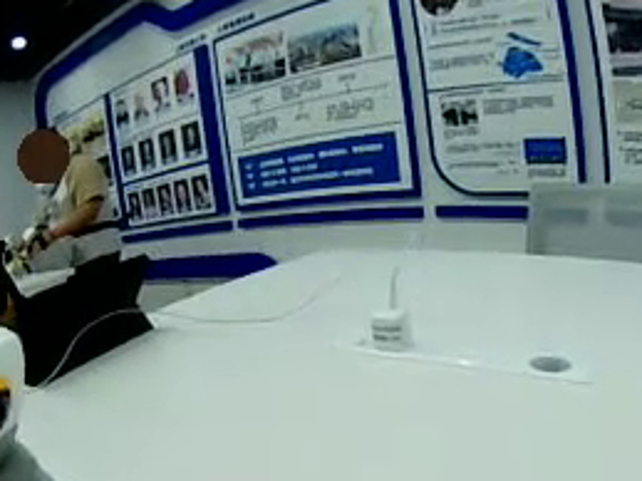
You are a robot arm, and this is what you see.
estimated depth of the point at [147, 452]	0.38 m
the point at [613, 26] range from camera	1.75 m
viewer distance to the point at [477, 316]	0.64 m
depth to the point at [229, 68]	2.95 m
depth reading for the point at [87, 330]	0.70 m
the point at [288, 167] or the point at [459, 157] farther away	The point at [288, 167]
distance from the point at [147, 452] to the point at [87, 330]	0.37 m
